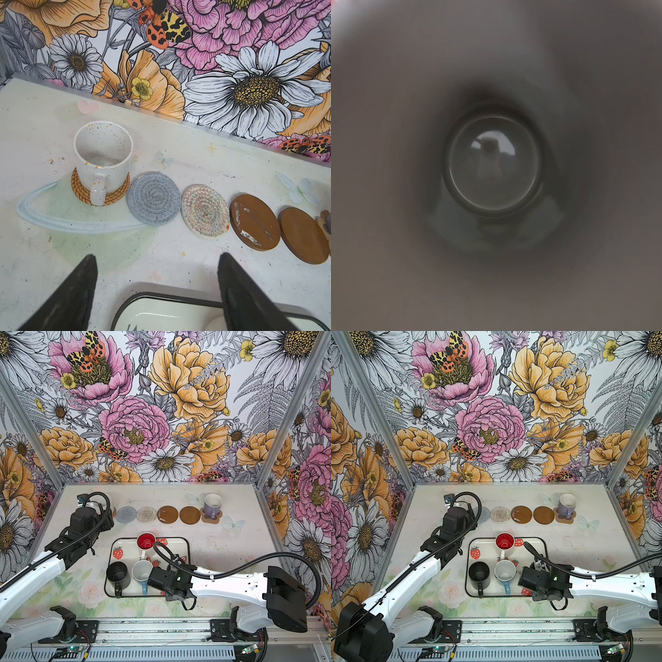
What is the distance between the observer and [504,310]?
2.84 inches

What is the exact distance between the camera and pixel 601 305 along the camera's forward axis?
0.210 feet

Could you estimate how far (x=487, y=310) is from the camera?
0.072m

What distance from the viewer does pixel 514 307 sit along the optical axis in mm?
66

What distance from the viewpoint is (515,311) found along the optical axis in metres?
0.064

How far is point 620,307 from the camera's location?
5.8 cm

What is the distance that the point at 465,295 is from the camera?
0.076 metres

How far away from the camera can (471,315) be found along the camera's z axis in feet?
0.205

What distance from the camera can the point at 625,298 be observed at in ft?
0.192
